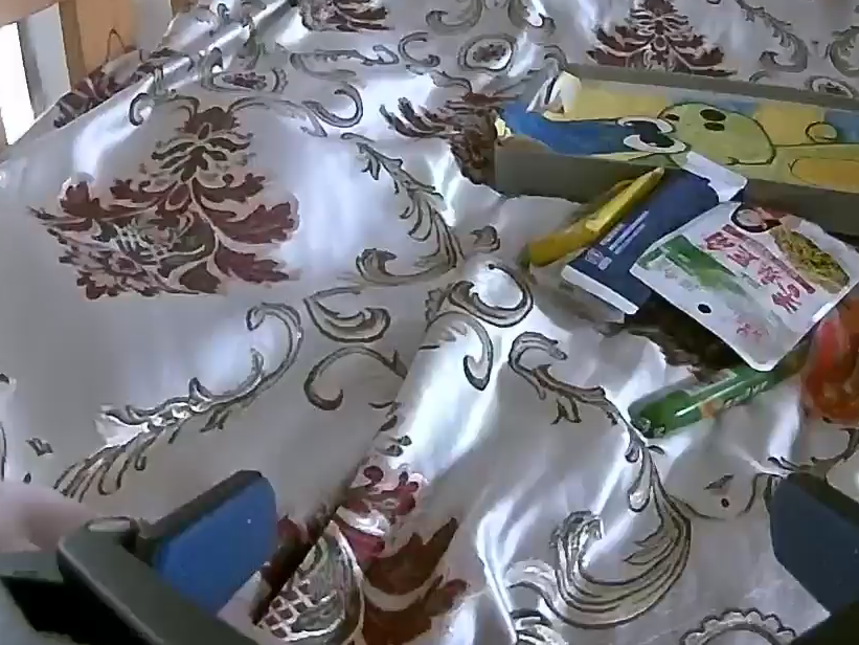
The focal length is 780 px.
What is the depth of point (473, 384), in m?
0.346
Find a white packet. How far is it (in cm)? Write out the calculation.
Location: (755, 275)
Edge pixels: (691, 221), (820, 321)
Size in pixels = sqrt((820 - 691)**2 + (321 - 221)**2) = 163 px
True size ~ 9.8 cm
Depth = focal length * true size / size in pixels = 780 * 9.8 / 163 = 46.9 cm
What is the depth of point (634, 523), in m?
0.294
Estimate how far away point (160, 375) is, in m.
0.323
